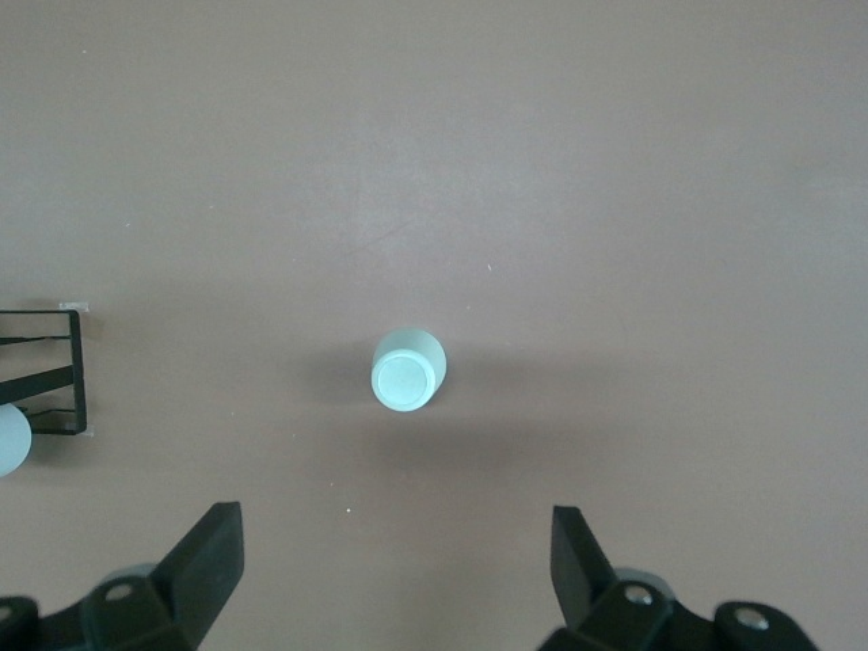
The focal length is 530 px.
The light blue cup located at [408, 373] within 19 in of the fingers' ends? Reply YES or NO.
YES
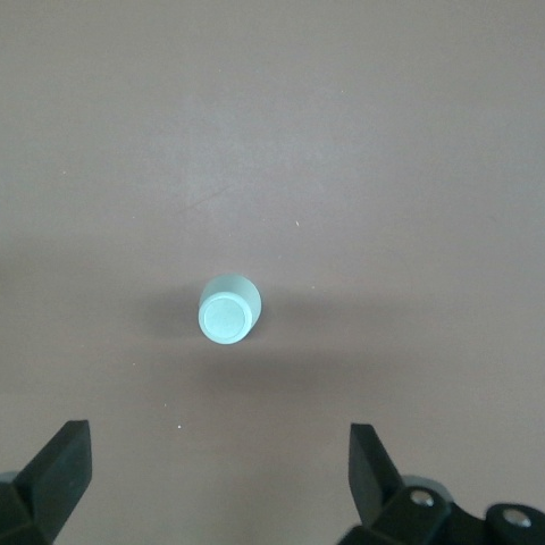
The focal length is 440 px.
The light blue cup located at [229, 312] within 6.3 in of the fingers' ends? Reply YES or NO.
NO
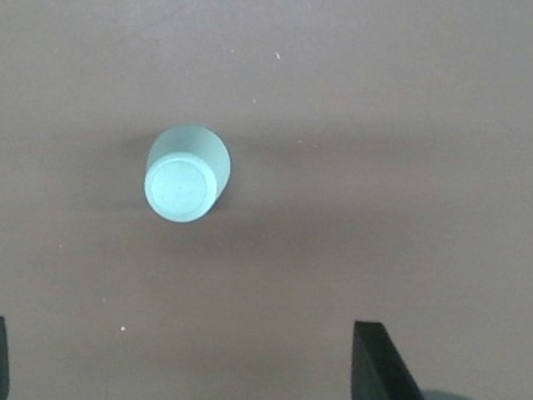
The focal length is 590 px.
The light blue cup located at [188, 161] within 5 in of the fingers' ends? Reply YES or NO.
NO
